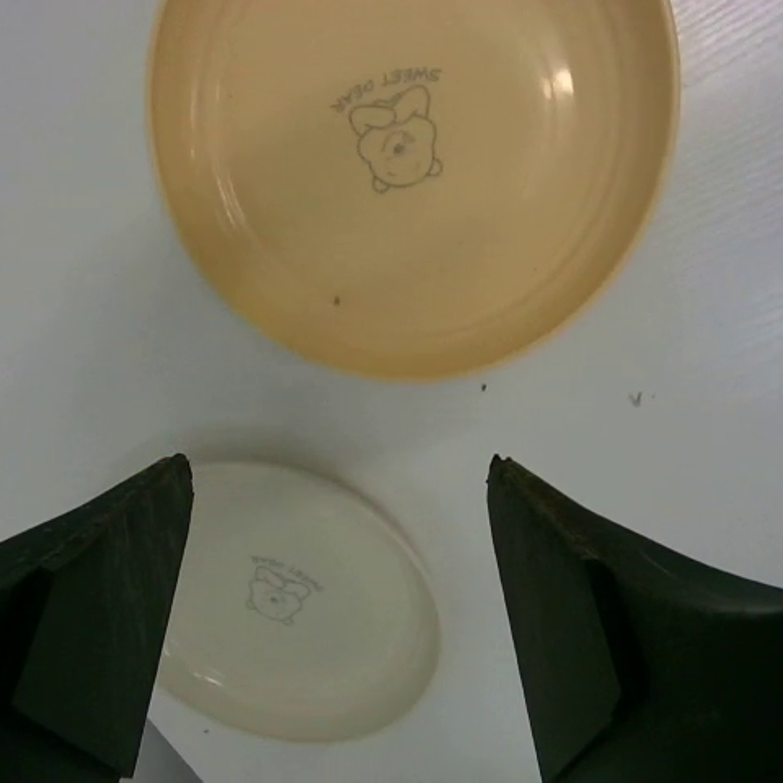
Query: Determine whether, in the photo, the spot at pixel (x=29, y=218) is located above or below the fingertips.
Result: above
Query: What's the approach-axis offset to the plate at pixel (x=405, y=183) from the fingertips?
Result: ~15.6 cm
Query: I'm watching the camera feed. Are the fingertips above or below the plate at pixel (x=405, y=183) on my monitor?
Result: below
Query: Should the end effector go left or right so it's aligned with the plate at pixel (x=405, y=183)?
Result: right
